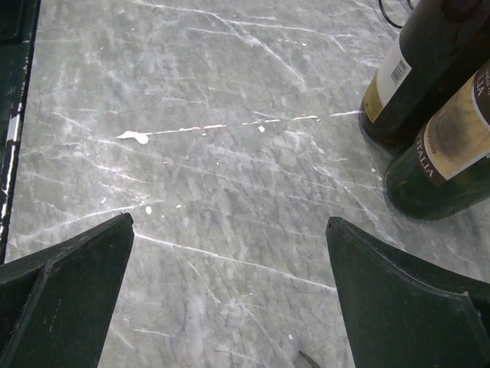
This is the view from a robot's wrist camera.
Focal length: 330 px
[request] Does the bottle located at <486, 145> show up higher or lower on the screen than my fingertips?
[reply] The bottle located at <486, 145> is higher in the photo.
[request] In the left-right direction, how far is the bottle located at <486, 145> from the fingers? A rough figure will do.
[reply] I'd say 15 centimeters to the right.
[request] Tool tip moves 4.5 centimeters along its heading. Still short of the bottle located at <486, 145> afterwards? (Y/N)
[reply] Y
